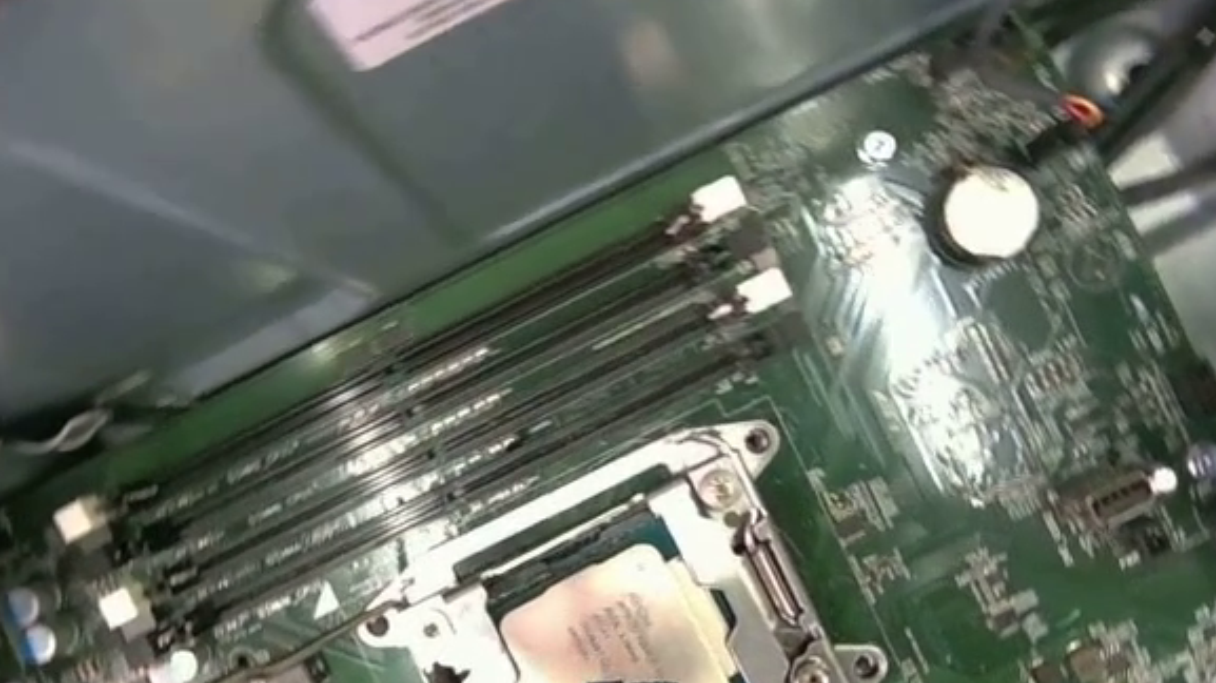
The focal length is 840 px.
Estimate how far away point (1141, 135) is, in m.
0.196
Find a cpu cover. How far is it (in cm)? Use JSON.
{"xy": [761, 563], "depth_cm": 18.0}
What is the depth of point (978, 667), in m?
0.186
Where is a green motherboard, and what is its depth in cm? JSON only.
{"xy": [962, 433], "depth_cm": 18.5}
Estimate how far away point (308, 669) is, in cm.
18.6
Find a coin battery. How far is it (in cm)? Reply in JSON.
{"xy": [993, 209], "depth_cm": 17.8}
